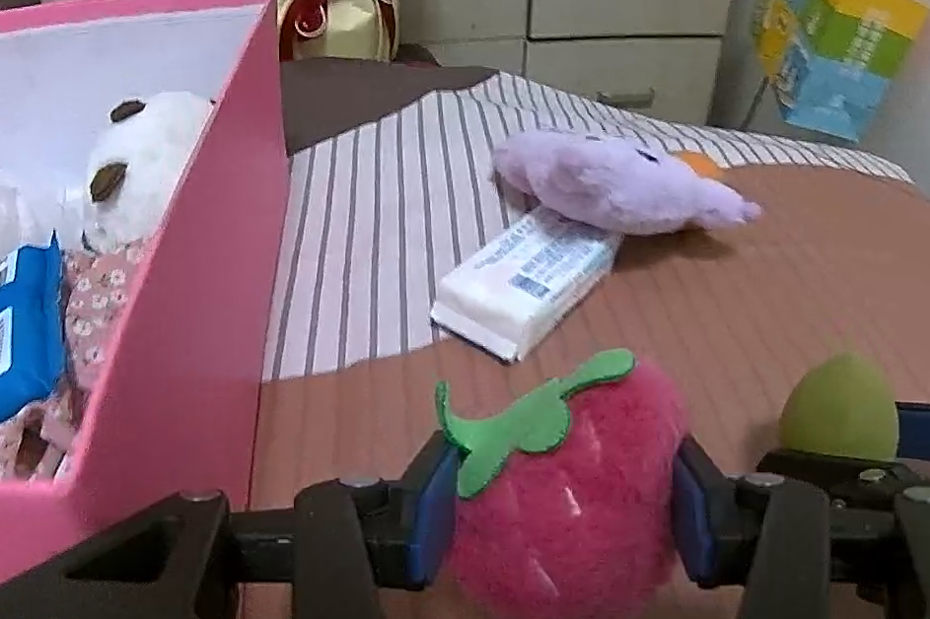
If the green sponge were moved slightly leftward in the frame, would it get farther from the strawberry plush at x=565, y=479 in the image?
no
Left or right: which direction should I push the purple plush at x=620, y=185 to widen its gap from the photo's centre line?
right
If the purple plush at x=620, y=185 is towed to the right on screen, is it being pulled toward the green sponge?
yes
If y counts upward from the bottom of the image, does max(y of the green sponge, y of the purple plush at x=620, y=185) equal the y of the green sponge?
no
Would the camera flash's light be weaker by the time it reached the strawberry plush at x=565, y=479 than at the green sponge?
no
